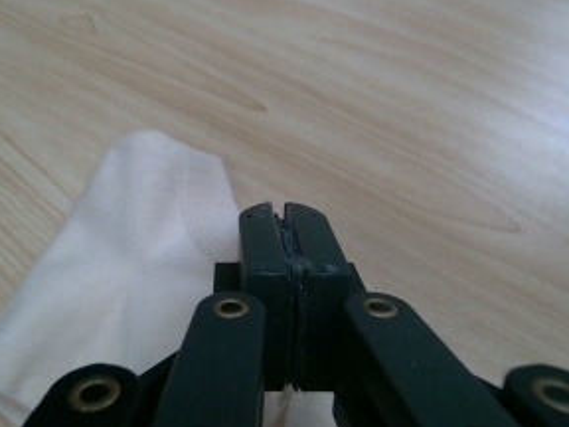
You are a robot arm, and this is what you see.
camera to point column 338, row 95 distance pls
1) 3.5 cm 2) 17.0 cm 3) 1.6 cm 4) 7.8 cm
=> 2
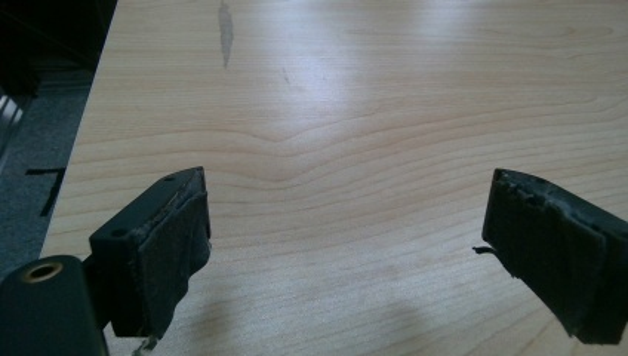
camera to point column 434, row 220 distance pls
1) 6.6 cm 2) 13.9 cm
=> 2
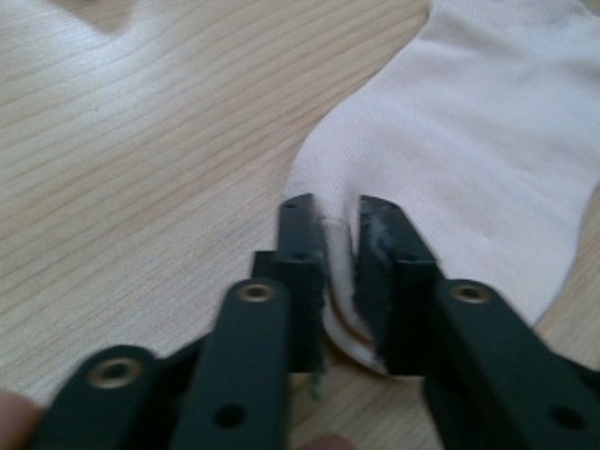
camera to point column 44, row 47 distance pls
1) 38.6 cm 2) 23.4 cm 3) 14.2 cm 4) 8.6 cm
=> 3
